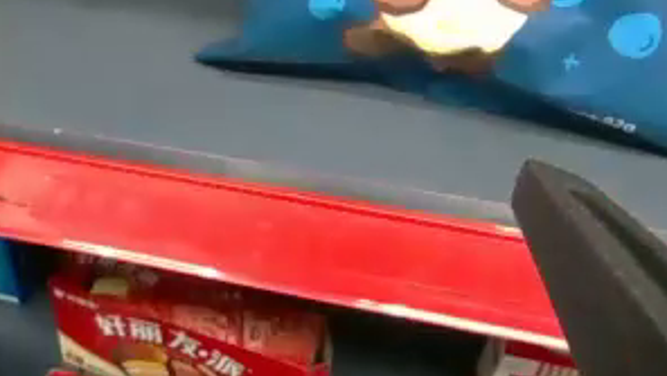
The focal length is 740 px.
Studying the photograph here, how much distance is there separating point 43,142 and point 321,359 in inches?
14.51

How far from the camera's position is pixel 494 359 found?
0.62m

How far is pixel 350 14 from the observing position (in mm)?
313

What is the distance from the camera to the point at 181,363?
0.62 m

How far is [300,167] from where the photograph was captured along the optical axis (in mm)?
287

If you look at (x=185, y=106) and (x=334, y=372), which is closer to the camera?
(x=185, y=106)

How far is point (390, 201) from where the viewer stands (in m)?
0.28

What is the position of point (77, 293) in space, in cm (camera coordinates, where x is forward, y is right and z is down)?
(58.7, -21.3, 8.9)

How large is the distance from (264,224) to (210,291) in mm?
348

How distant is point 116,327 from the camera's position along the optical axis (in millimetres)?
607

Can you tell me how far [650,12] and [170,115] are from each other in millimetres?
185

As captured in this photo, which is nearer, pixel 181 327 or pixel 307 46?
pixel 307 46

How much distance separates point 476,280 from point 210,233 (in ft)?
0.33

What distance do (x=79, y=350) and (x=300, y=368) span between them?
0.21 meters

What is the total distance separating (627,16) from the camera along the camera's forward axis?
295 millimetres

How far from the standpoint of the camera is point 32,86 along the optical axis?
314 mm

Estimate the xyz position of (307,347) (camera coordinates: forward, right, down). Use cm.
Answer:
(59.8, -2.2, 12.9)

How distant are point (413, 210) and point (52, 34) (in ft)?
0.66

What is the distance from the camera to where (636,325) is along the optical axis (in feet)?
0.32

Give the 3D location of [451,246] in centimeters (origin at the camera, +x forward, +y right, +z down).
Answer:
(28.1, 4.2, 2.1)

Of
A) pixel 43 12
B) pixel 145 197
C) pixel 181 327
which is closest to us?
pixel 145 197

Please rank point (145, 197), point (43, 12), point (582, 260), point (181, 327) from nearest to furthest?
1. point (582, 260)
2. point (145, 197)
3. point (43, 12)
4. point (181, 327)

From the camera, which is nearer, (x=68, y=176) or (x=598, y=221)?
(x=598, y=221)
